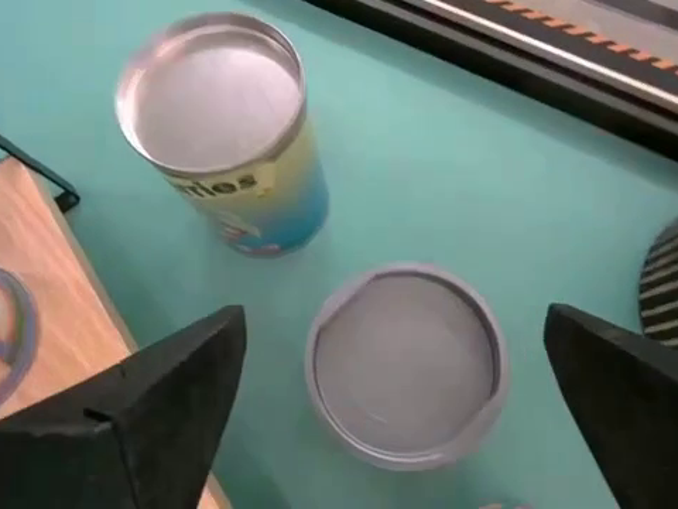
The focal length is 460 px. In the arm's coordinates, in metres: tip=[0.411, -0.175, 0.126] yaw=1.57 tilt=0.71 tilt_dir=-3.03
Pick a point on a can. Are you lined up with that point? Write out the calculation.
Can: pixel (211, 101)
Where the gripper would land, going straight down: (409, 354)
Gap right in the image ≈ -0.069 m
Gap up in the image ≈ 0.090 m
Image right, in the arm's axes = (cos(yaw), sin(yaw)) = (cos(1.57), sin(1.57)) = (0.001, 1.000)
Image up, in the arm's axes = (-sin(yaw), cos(yaw)) = (-1.000, 0.001)
Move = gap right × image right + gap up × image up = -0.069 × (0.001, 1.000) + 0.090 × (-1.000, 0.001) = (-0.090, -0.069) m
New position = tip + move = (0.411, -0.175) + (-0.090, -0.069) = (0.321, -0.244) m
Distance to move = √((-0.090)² + (-0.069)²) = 0.113 m
Lined up (within 0.02 m)? 0.113 ≥ 0.02, so no
